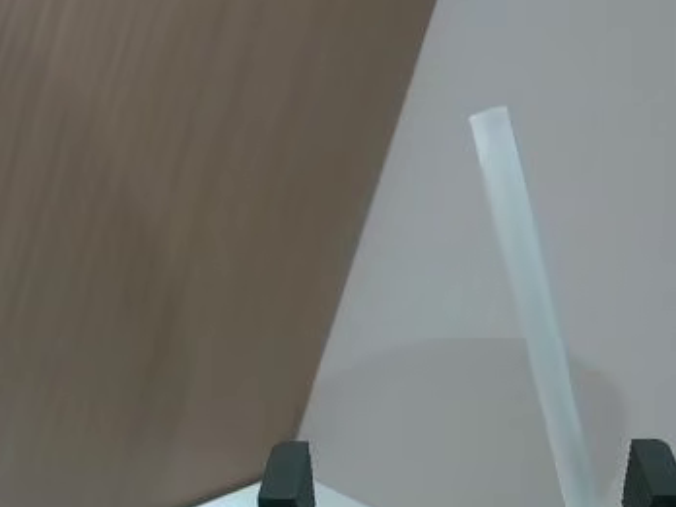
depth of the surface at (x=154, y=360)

23.6 inches

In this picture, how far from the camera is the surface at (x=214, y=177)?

23.4 inches

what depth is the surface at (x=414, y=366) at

31.8 inches

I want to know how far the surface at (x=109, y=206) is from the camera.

20.1 inches

